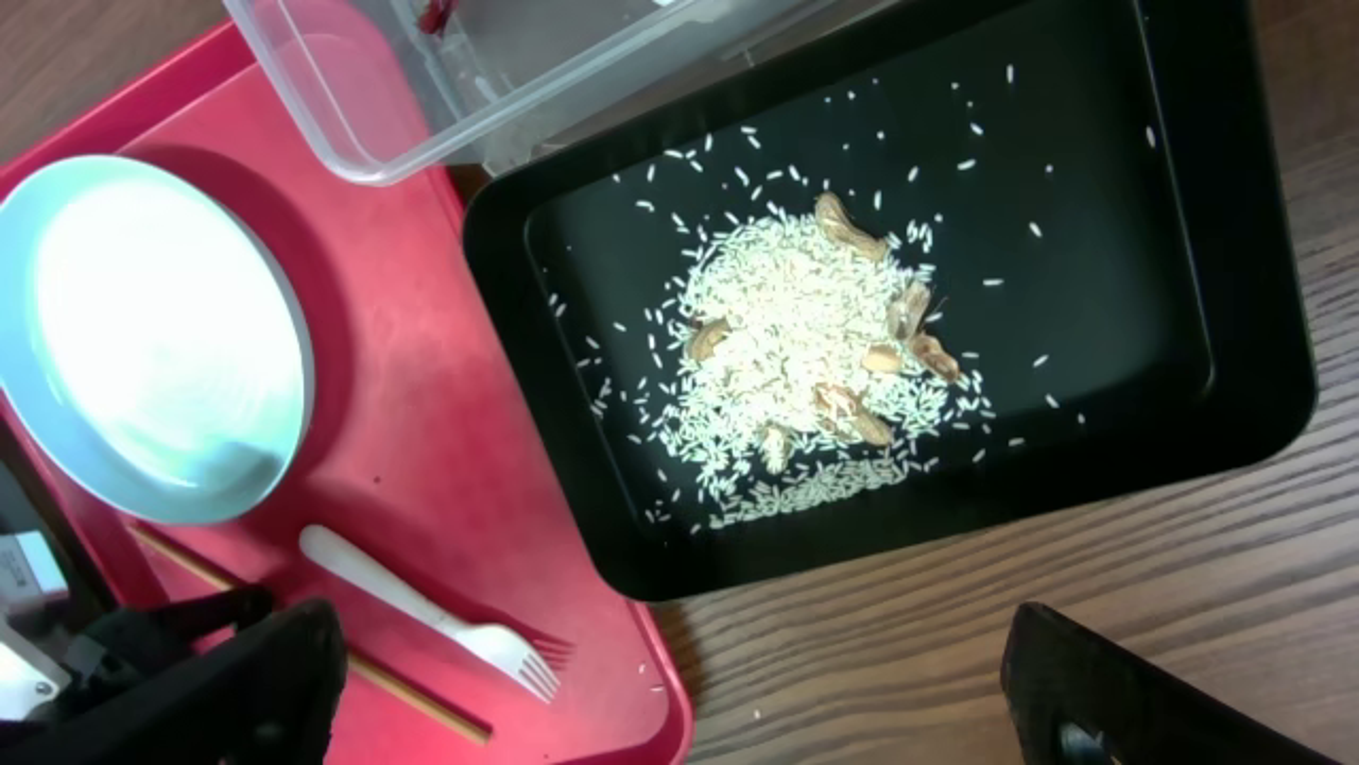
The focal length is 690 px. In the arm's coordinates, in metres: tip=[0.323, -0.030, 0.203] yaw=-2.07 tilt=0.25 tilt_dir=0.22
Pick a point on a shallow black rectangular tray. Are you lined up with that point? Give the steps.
Shallow black rectangular tray: pixel (1149, 296)
Spot straight below the gripper: (754, 348)
Gap right in the picture ~ 0.150 m
Gap up in the picture ~ 0.026 m
Picture right, in the arm's axes = (cos(yaw), sin(yaw)) = (cos(-2.07), sin(-2.07)) = (-0.479, -0.878)
Picture up, in the arm's axes = (-sin(yaw), cos(yaw)) = (0.878, -0.479)
Move = gap right * picture right + gap up * picture up = 0.150 * (-0.479, -0.878) + 0.026 * (0.878, -0.479) = (-0.049, -0.144) m
Target = tip + move = (0.323, -0.030) + (-0.049, -0.144) = (0.274, -0.174) m
Length of the move = sqrt((-0.049)**2 + (-0.144)**2) = 0.152 m
Lined up (within 0.02 m)? 0.152 >= 0.02, so no
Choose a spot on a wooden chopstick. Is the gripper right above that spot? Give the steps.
Wooden chopstick: pixel (177, 555)
Spot straight below the gripper: (754, 348)
Gap right in the picture ~ -0.321 m
Gap up in the picture ~ -0.135 m
Picture right, in the arm's axes = (cos(yaw), sin(yaw)) = (cos(-2.07), sin(-2.07)) = (-0.479, -0.878)
Picture up, in the arm's axes = (-sin(yaw), cos(yaw)) = (0.878, -0.479)
Move = gap right * picture right + gap up * picture up = -0.321 * (-0.479, -0.878) + (-0.135) * (0.878, -0.479) = (0.035, 0.347) m
Target = tip + move = (0.323, -0.030) + (0.035, 0.347) = (0.358, 0.317) m
Length of the move = sqrt(0.035**2 + 0.347**2) = 0.349 m
Lined up (within 0.02 m)? 0.349 >= 0.02, so no
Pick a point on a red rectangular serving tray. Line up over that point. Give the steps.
Red rectangular serving tray: pixel (421, 477)
Spot straight below the gripper: (754, 348)
Gap right in the picture ~ -0.163 m
Gap up in the picture ~ -0.074 m
Picture right, in the arm's axes = (cos(yaw), sin(yaw)) = (cos(-2.07), sin(-2.07)) = (-0.479, -0.878)
Picture up, in the arm's axes = (-sin(yaw), cos(yaw)) = (0.878, -0.479)
Move = gap right * picture right + gap up * picture up = -0.163 * (-0.479, -0.878) + (-0.074) * (0.878, -0.479) = (0.013, 0.179) m
Target = tip + move = (0.323, -0.030) + (0.013, 0.179) = (0.336, 0.149) m
Length of the move = sqrt(0.013**2 + 0.179**2) = 0.179 m
Lined up already (within 0.02 m)? 0.179 >= 0.02, so no
